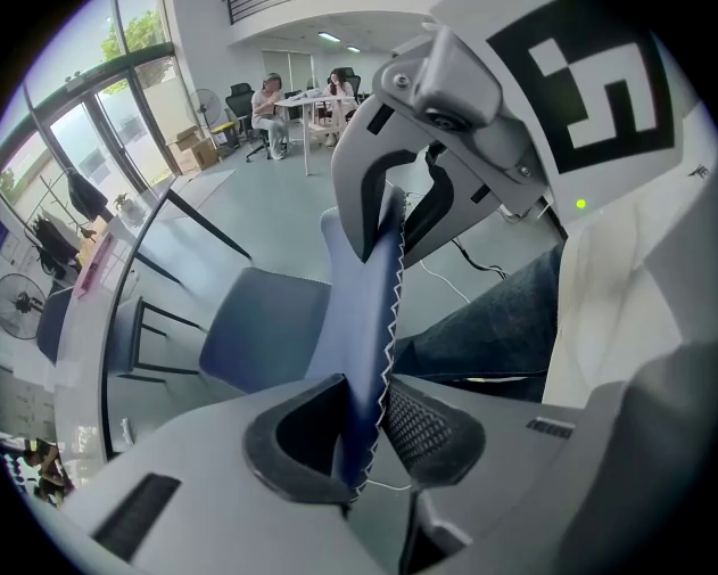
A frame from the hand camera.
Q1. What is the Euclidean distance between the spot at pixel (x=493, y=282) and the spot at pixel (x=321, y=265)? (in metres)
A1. 1.187 m.

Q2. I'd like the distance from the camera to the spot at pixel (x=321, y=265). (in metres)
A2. 1.086 m.

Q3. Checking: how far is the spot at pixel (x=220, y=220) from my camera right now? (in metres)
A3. 1.343 m.

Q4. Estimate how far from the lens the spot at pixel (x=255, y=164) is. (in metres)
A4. 1.917 m.

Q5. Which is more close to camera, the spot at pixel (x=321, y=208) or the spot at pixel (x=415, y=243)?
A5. The spot at pixel (x=415, y=243).

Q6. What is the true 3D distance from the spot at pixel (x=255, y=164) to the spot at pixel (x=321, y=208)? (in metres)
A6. 1.654 m.

